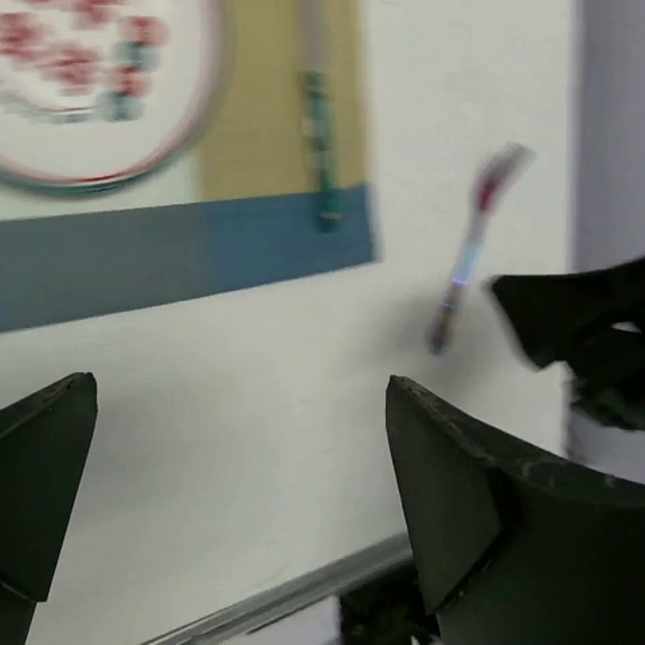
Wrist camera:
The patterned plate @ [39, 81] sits 25.3 cm from the gripper's fingertips.
